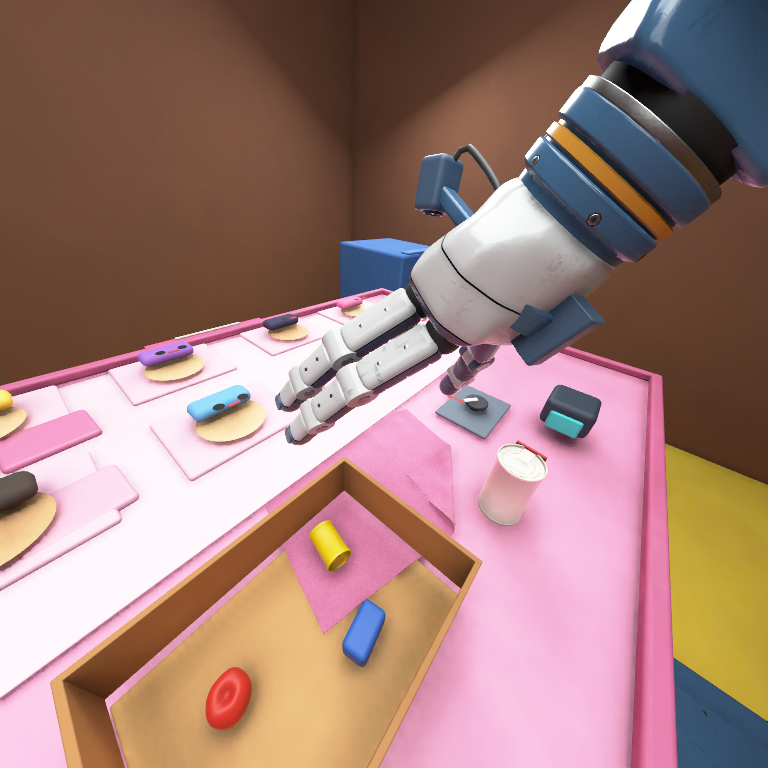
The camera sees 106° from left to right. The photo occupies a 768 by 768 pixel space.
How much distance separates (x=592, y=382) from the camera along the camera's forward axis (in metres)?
0.683

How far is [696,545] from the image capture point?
1.179 m

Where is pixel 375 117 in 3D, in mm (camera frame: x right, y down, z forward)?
(-61, -1898, 2037)

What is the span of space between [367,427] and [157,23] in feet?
6.857

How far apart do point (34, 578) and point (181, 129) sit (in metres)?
2.031

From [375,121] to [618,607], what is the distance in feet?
9.057

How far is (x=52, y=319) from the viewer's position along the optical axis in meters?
1.388

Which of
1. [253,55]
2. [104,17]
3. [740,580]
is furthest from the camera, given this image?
[253,55]

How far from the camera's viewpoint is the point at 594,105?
0.084 m

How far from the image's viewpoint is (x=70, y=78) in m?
1.157

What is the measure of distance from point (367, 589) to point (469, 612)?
103 millimetres

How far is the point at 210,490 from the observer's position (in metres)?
0.365

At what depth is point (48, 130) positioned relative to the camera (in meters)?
1.167

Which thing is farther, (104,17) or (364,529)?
(104,17)

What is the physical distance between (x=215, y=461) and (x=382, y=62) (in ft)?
8.748

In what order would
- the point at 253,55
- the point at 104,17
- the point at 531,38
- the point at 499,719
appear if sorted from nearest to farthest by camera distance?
the point at 499,719 < the point at 104,17 < the point at 531,38 < the point at 253,55

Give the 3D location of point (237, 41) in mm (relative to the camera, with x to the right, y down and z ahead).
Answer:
(-764, -1785, 1491)

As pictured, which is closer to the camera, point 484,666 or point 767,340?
point 484,666

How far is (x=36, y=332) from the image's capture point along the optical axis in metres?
1.365

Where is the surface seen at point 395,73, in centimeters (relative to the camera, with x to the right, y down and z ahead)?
(7.4, -200.5, 184.7)

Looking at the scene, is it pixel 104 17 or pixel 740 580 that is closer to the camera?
pixel 740 580

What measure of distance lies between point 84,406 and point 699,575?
1.919 metres

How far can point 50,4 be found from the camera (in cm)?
106.2
